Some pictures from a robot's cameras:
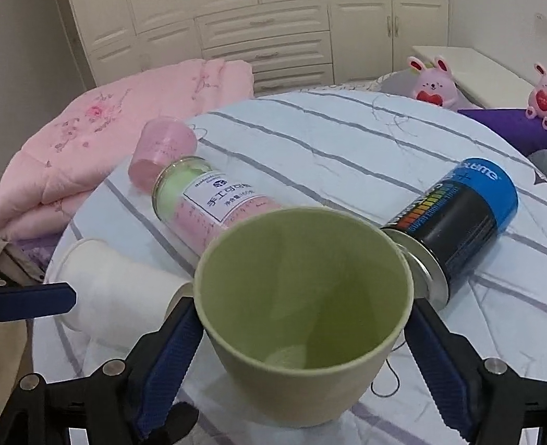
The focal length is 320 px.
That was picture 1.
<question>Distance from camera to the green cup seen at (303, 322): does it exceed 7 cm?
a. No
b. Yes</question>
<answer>b.</answer>
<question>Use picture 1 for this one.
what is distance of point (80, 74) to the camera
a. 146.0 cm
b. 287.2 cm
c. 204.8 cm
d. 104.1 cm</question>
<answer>b.</answer>
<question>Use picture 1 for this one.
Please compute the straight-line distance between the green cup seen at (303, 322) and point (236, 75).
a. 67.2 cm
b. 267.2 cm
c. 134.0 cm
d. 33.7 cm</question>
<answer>c.</answer>
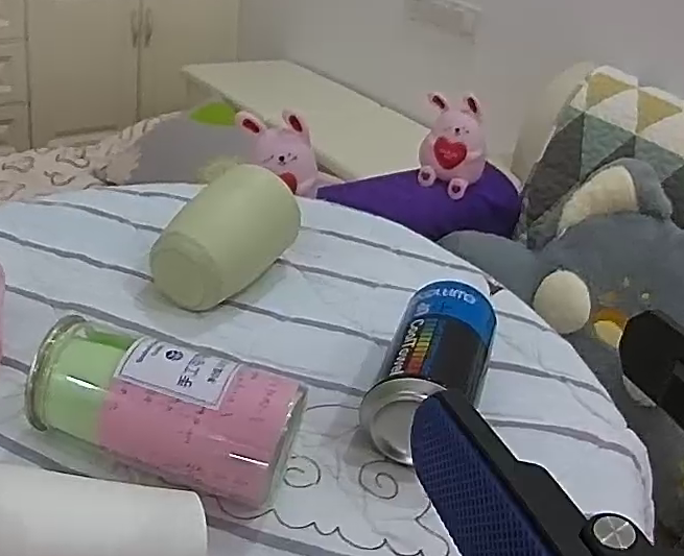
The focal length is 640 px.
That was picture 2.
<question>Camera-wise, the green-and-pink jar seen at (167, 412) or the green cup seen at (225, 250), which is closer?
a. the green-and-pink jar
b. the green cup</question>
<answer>a.</answer>
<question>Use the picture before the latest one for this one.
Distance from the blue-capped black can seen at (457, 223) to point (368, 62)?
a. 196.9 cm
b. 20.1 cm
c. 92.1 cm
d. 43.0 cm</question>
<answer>a.</answer>
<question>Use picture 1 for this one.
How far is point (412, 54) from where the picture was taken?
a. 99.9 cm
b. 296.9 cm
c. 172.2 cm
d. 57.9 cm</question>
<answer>c.</answer>
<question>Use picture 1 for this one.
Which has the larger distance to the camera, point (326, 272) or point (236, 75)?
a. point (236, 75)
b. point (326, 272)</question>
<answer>a.</answer>
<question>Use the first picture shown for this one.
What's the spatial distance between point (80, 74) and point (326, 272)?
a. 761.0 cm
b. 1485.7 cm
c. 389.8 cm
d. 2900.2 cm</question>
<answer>c.</answer>
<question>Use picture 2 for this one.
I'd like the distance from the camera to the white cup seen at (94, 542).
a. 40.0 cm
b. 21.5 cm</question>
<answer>b.</answer>
